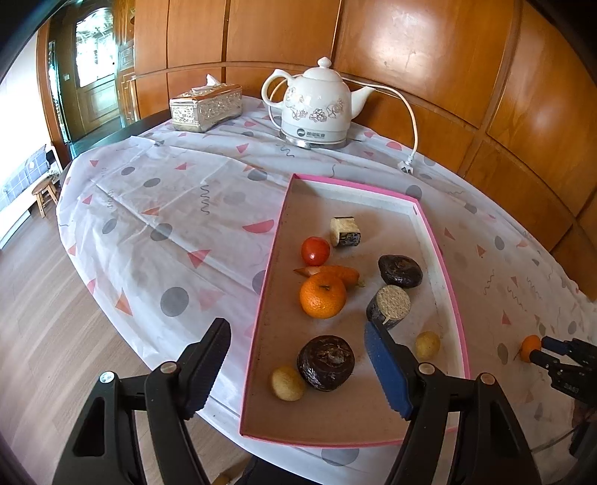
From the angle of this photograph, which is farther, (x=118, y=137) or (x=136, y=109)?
(x=136, y=109)

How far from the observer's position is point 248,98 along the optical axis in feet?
1.861

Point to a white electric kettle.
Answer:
[318,108]

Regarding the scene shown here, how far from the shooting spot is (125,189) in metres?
0.302

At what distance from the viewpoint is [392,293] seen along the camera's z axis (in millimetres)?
194

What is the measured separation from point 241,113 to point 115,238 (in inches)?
19.76

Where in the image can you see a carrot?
[337,272]

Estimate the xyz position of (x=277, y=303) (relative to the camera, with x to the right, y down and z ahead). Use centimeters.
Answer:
(-1.8, 4.0, 20.6)

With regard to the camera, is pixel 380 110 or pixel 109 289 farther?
pixel 380 110

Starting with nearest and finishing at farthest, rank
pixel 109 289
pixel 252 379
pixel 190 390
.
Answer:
pixel 190 390
pixel 252 379
pixel 109 289

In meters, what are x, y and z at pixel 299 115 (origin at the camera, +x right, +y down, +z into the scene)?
(0.006, -0.283, 0.384)

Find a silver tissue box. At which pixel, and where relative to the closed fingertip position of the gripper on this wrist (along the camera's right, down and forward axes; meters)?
(205,106), offset (-0.215, -0.399, 0.292)

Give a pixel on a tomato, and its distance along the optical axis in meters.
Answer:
[315,250], 0.223 meters

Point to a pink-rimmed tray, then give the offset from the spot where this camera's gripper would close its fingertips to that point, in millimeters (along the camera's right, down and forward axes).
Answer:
(438, 263), offset (166, -31, 100)

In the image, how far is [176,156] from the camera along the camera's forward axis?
37.6 cm

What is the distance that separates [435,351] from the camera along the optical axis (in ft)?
0.550

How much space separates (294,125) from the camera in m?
0.408

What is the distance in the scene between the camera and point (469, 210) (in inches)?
13.50

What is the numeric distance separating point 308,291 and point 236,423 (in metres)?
0.131

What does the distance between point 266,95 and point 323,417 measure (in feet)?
1.832

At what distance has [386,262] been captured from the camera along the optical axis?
222 millimetres

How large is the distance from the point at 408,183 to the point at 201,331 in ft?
1.236
